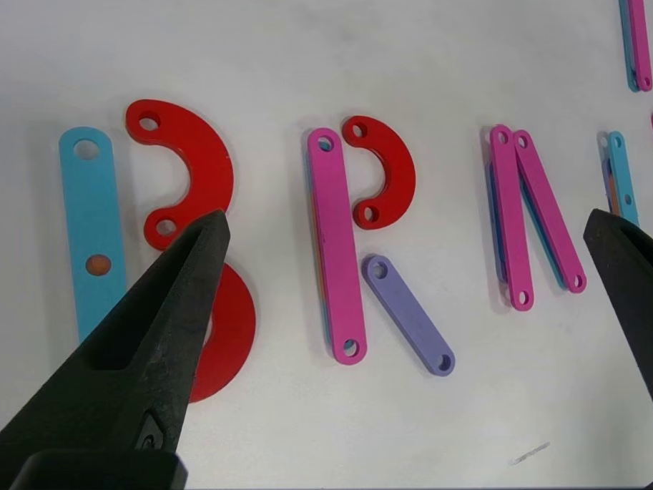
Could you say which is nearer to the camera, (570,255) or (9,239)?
(9,239)

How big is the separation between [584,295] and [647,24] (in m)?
0.300

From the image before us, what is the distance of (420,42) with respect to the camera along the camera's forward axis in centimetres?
30.9

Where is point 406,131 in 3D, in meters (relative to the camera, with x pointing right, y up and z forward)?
(0.053, 0.074, 0.296)

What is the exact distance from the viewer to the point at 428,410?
0.910ft

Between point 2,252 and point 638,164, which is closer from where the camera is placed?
point 2,252

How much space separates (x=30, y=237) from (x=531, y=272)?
302 millimetres

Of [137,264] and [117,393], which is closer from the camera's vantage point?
[117,393]

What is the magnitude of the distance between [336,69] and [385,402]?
7.90 inches

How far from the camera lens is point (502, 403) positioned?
301 millimetres

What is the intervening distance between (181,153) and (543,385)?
11.10 inches

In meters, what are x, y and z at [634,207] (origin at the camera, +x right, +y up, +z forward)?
(0.265, 0.033, 0.369)

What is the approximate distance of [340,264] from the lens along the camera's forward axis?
254mm

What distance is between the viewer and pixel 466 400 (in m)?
0.289

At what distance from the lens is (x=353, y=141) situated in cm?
27.5

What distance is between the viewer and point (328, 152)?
0.864ft

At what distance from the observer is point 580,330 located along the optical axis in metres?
0.340
